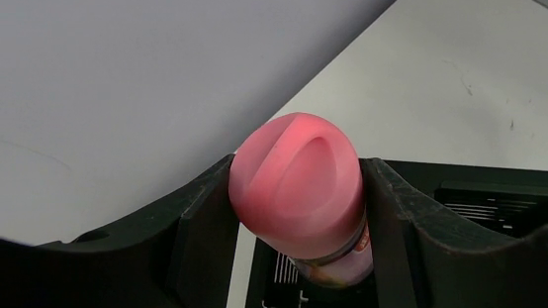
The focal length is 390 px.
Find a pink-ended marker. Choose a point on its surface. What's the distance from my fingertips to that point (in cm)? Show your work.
Where the fingertips would meet: pixel (304, 163), depth: about 14.9 cm
Pink-ended marker: pixel (295, 180), depth: about 11.8 cm
Ahead = object depth - fingertip depth = 11.8 - 14.9 = -3.1 cm
Right of the fingertips: about -0.2 cm
Down from the fingertips: about 0.2 cm
Total distance = sqrt(ahead^2 + right^2 + down^2) = sqrt((-3.1)^2 + (-0.2)^2 + 0.2^2) = 3.1 cm
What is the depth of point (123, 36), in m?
0.250
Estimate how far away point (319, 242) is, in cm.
12.2
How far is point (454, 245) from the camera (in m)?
0.064
